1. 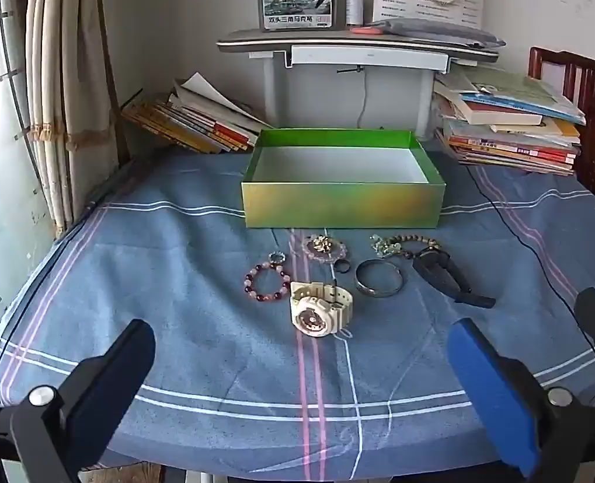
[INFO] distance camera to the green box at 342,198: 18 inches
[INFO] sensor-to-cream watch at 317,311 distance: 13 inches
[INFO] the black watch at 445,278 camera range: 16 inches
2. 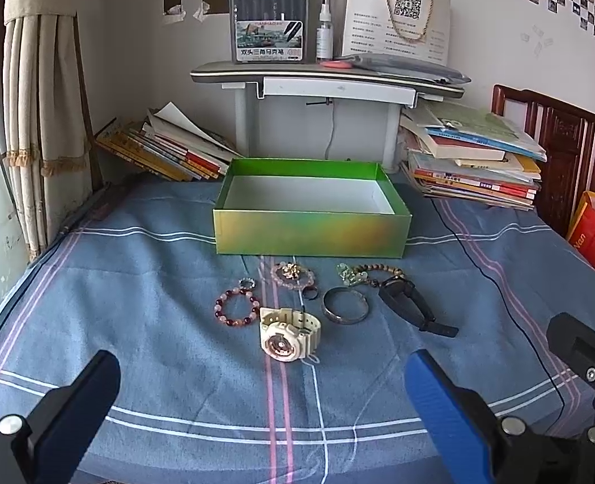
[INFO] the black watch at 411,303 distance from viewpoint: 17 inches
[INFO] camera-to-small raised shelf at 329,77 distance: 20 inches
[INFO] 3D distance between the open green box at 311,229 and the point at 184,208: 10 inches
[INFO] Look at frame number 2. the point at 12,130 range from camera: 15 inches
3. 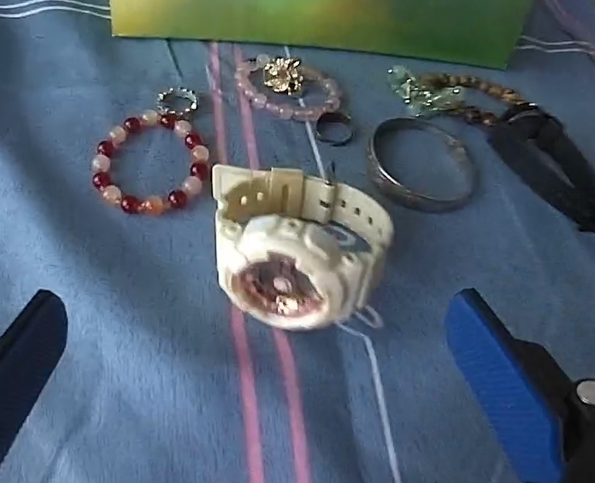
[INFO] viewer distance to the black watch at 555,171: 10 inches
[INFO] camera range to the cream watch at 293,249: 6 inches
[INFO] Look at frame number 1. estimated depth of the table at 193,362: 13 inches
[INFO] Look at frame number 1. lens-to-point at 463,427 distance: 10 inches
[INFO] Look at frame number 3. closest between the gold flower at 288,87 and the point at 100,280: The point at 100,280
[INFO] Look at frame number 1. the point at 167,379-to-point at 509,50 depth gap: 15 inches
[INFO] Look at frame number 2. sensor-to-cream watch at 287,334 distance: 13 inches
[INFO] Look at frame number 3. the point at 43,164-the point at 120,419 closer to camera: The point at 120,419
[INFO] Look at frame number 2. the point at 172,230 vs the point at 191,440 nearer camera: The point at 191,440
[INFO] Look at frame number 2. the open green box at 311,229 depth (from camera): 19 inches
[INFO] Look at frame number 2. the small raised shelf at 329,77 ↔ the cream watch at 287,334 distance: 15 inches
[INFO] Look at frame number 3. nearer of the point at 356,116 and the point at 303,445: The point at 303,445
